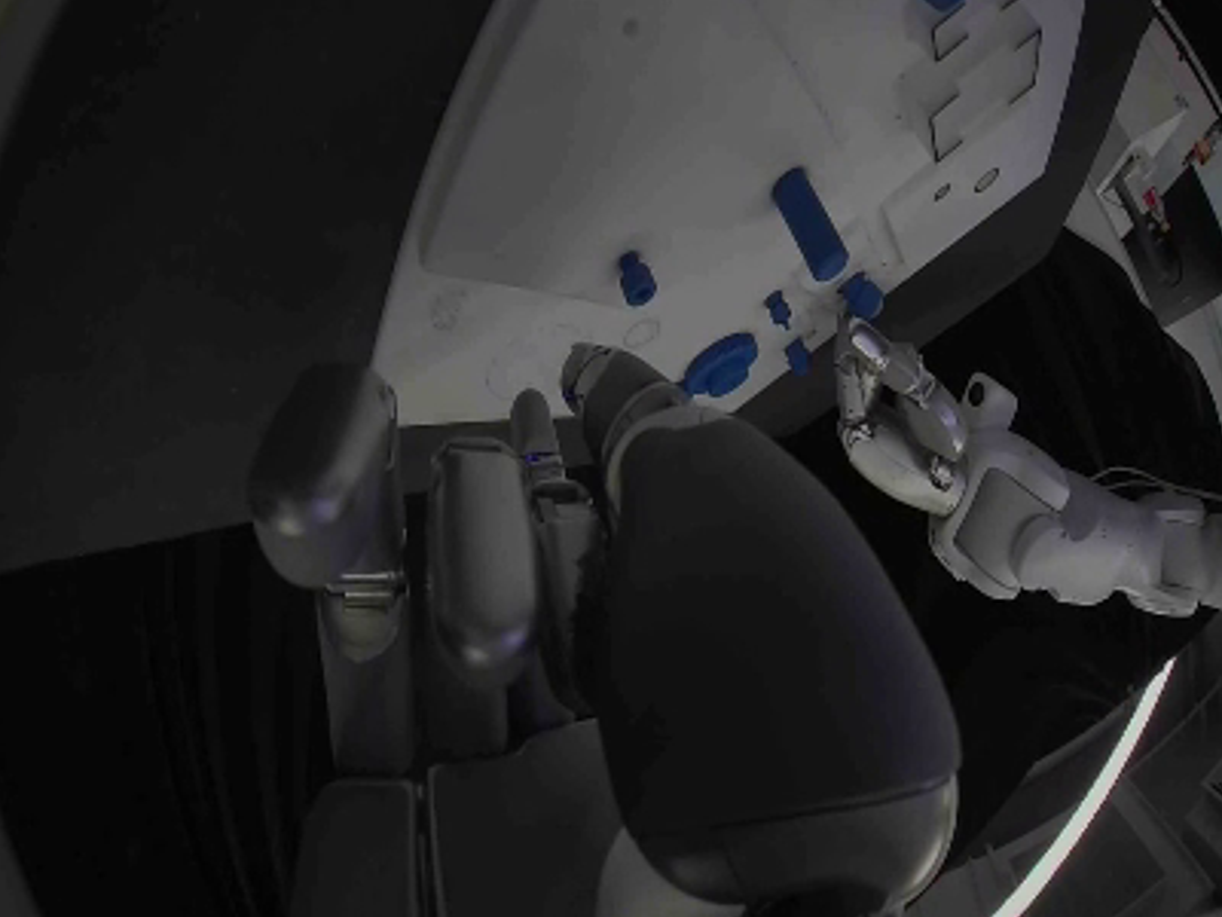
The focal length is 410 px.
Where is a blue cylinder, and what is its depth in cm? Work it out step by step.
Location: (801, 212)
Edges: (786, 176), (836, 277)
Size in the image = √((836 - 786)² + (277 - 176)²) = 113 px
Actual size ≈ 4.1 cm
Distance from the camera = focal length × actual size / size in the image = 410 × 4.1 / 113 = 14.9 cm
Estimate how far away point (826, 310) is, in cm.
32.0
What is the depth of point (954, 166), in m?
0.19
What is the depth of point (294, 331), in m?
0.14
